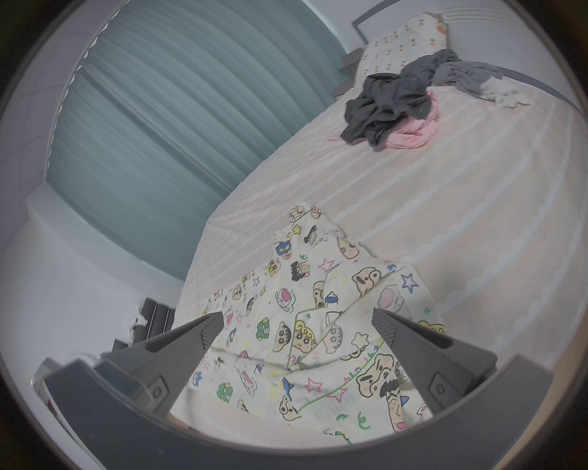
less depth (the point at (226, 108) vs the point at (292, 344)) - The point at (292, 344)
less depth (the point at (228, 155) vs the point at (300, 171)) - The point at (300, 171)
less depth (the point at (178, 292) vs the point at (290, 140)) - The point at (290, 140)
